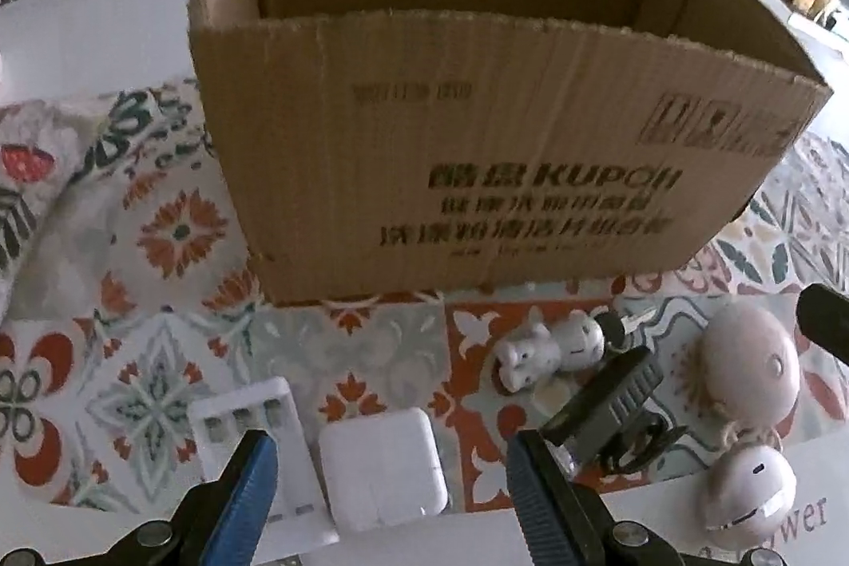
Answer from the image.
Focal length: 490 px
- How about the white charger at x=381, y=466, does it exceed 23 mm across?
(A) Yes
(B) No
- (A)
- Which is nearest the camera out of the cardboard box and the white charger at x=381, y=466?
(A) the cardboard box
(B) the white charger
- (A)
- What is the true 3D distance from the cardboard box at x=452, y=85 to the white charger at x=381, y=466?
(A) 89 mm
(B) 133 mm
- (B)
